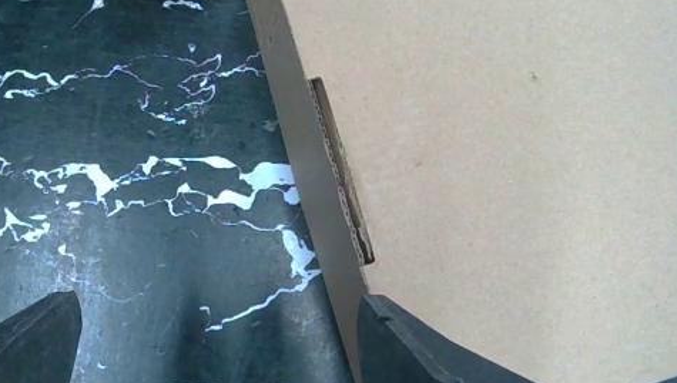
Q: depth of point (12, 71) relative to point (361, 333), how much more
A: 9 cm.
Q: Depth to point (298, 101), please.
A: 21 cm.
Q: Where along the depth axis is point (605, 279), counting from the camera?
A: 20 cm.
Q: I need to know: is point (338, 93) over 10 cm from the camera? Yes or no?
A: Yes.
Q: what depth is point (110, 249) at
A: 24 cm.
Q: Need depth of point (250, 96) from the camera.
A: 25 cm.
